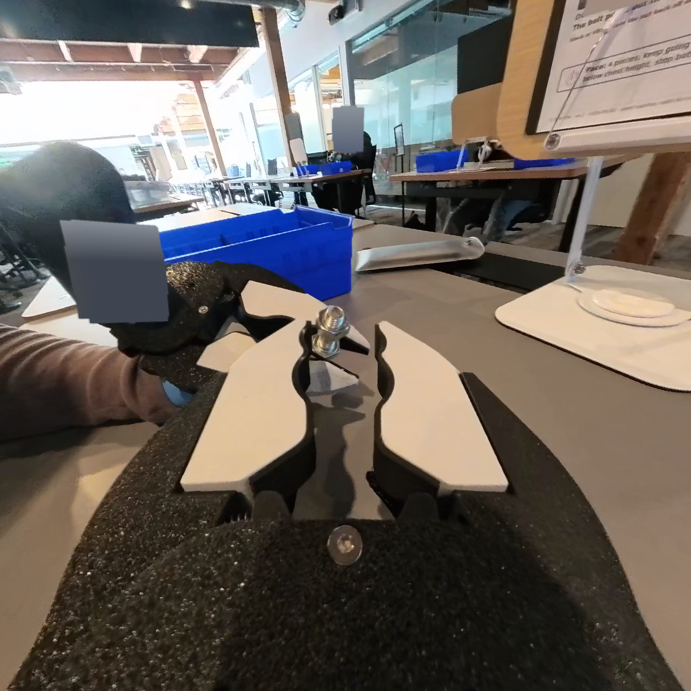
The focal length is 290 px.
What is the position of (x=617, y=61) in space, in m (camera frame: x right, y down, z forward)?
(0.219, -0.229, 0.234)

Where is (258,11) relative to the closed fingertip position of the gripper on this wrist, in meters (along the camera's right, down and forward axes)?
(-1.280, -4.934, 4.146)

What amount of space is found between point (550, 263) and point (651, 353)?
9.23 inches

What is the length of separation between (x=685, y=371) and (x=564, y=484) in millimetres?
265

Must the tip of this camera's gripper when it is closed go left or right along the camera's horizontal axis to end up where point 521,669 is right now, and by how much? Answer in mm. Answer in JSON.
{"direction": "right", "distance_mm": 23}

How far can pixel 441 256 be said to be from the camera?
18.33 inches

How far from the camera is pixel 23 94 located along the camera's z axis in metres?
4.415

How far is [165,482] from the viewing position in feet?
0.203

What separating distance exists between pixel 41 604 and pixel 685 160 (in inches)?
103.72

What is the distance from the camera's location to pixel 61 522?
0.181 meters

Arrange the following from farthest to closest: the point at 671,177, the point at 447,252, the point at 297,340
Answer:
the point at 671,177, the point at 447,252, the point at 297,340

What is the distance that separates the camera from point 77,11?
3.221m

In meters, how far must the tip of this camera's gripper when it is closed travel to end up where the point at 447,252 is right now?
0.400

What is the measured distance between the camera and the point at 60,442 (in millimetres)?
240

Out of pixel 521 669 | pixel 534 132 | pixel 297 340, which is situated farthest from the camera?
pixel 534 132

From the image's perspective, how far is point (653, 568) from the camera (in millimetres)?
130

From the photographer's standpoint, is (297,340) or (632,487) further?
(632,487)

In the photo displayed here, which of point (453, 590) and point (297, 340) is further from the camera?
point (297, 340)

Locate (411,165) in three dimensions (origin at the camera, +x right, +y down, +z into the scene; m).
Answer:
(1.048, -2.879, 4.624)

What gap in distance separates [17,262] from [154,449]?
586.6 centimetres

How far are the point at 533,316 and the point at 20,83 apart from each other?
25.143 ft

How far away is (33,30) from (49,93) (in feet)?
6.514

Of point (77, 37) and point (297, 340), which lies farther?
point (77, 37)

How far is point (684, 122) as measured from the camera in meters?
0.204

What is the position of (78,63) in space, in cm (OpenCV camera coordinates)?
(-424.5, -448.5, 461.1)

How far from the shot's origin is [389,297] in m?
0.396

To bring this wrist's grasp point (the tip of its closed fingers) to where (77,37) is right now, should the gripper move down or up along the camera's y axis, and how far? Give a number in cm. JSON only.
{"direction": "up", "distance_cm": 348.6}
